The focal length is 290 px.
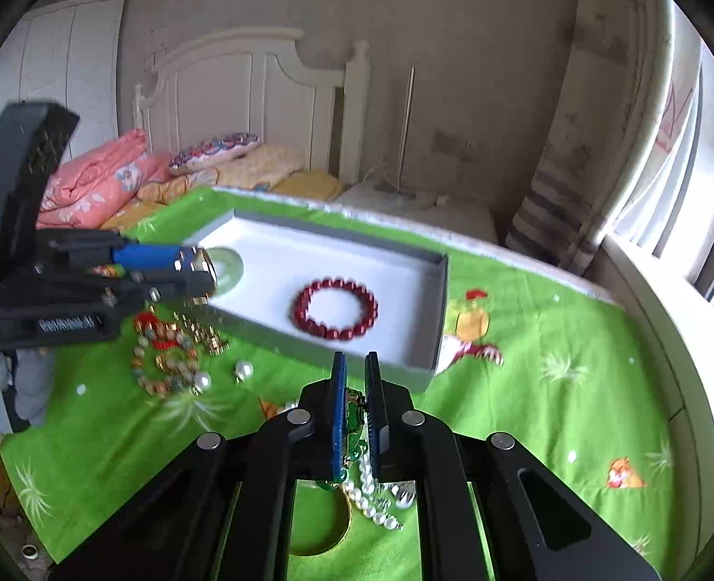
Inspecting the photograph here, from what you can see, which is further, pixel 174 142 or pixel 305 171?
pixel 174 142

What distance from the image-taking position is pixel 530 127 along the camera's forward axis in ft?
2.47

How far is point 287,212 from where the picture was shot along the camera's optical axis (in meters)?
0.43

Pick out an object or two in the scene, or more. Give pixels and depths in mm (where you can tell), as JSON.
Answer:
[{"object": "green cloth", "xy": [562, 403], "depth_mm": 197}, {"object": "pearl necklace", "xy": [369, 492]}, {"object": "green bead strand", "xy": [355, 419]}]

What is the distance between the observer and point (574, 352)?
24.8cm

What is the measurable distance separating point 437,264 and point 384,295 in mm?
79

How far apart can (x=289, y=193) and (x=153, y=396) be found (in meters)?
0.84

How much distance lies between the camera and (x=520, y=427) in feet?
0.59

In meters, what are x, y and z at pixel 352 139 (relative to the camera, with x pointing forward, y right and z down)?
(0.969, -0.015, -0.564)

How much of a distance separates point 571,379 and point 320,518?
0.26m

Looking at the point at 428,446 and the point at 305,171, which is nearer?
the point at 428,446

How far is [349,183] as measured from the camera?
1.08 m

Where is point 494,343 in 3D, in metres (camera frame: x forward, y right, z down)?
(0.251, 0.133, 0.051)

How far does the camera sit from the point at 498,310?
0.961 ft

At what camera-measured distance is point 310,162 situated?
1091 mm

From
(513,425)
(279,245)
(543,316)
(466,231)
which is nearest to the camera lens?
(513,425)

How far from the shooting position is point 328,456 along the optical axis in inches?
2.46

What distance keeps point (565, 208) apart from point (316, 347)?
73.2cm
